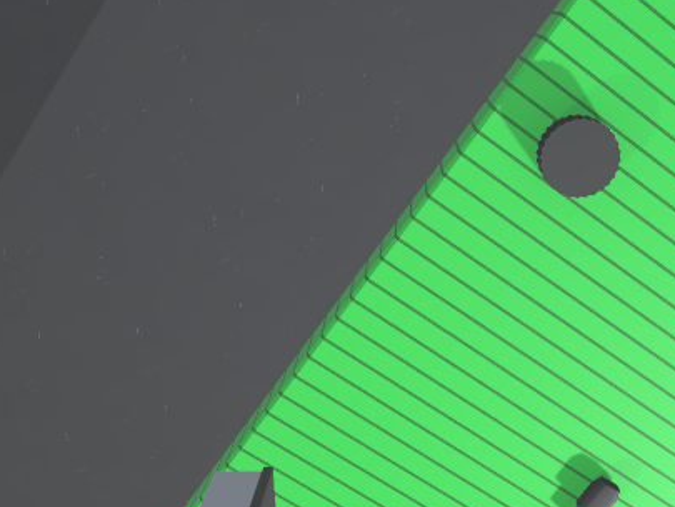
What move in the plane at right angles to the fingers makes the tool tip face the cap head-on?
Right by 6.6cm, up by 0.2cm.
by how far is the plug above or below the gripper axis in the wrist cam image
Down by 20.1cm.
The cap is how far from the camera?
38.7cm.
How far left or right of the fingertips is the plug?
Right by 8.6cm.
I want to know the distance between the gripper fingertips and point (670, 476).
36.5cm.
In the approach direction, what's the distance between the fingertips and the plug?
27.0cm.
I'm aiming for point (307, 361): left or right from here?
Left.
